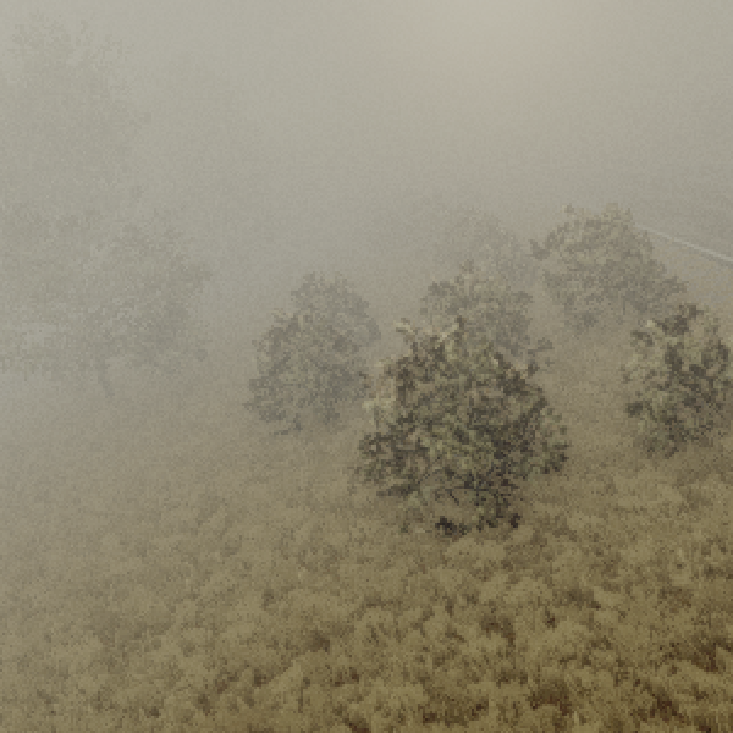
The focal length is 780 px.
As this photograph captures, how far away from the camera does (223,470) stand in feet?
71.1

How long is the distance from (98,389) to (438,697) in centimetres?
3496

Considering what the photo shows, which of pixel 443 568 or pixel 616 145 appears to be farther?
pixel 616 145

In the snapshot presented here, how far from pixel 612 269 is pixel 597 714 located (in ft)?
49.9

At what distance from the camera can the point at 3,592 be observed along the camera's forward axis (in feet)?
60.3

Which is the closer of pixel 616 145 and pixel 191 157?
pixel 191 157

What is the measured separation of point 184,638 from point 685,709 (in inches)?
323

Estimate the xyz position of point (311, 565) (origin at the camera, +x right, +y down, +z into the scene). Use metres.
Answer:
(-1.21, 3.79, 15.89)

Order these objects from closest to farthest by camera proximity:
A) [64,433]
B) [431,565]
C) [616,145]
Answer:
1. [431,565]
2. [64,433]
3. [616,145]

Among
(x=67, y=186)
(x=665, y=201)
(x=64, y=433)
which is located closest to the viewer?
(x=64, y=433)

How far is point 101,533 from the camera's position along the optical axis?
20.3 metres

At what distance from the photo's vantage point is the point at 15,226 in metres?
28.6

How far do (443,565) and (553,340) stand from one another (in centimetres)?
1182

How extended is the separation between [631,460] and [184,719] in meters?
8.96

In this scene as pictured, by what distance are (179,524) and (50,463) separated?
12.9 m

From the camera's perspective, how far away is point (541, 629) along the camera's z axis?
11714mm

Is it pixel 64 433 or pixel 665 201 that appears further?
pixel 665 201

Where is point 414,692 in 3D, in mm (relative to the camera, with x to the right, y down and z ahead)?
(497, 4120, 10923)

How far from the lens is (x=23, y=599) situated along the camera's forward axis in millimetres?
17341

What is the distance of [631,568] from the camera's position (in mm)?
12990

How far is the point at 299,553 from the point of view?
1637 cm

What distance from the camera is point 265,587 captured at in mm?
15372
